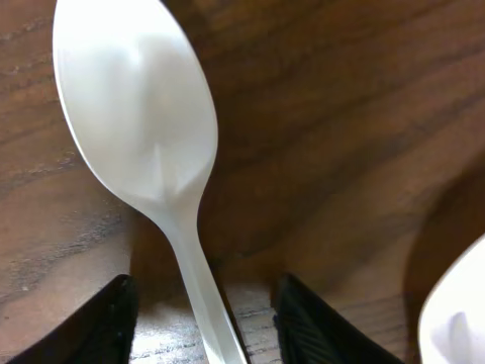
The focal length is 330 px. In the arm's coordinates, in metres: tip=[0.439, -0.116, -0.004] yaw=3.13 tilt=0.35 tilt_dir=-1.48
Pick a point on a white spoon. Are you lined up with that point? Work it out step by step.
White spoon: at (137, 101)
Going straight down, the gripper lands at: (200, 293)
Gap right in the image ≈ -0.017 m
Gap up in the image ≈ 0.057 m
Image right, in the arm's axes = (cos(yaw), sin(yaw)) = (cos(3.13), sin(3.13)) = (-1.000, 0.012)
Image up, in the arm's axes = (-sin(yaw), cos(yaw)) = (-0.012, -1.000)
Move = gap right × image right + gap up × image up = -0.017 × (-1.000, 0.012) + 0.057 × (-0.012, -1.000) = (0.016, -0.057) m
Target = tip + move = (0.439, -0.116) + (0.016, -0.057) = (0.455, -0.173) m
Distance to move = √(0.016² + (-0.057)²) = 0.059 m
Lined up (within 0.02 m)? 0.059 ≥ 0.02, so no
